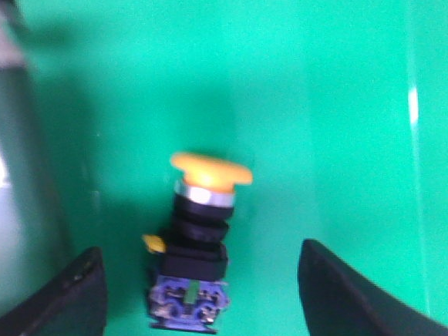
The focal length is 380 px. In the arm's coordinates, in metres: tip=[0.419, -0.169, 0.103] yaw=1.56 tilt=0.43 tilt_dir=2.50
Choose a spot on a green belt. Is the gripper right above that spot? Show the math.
Green belt: pixel (325, 109)
Going straight down, the gripper lands at: (174, 239)
Offset right in the image ≈ 0.091 m
Offset up in the image ≈ 0.063 m
Image right, in the arm's axes = (cos(yaw), sin(yaw)) = (cos(1.56), sin(1.56)) = (0.011, 1.000)
Image up, in the arm's axes = (-sin(yaw), cos(yaw)) = (-1.000, 0.011)
Move = offset right × image right + offset up × image up = 0.091 × (0.011, 1.000) + 0.063 × (-1.000, 0.011) = (-0.062, 0.092) m
New position = tip + move = (0.419, -0.169) + (-0.062, 0.092) = (0.357, -0.077) m
Length of the move = √((-0.062)² + 0.092²) = 0.111 m
Lined up (within 0.02 m)? 0.111 ≥ 0.02, so no
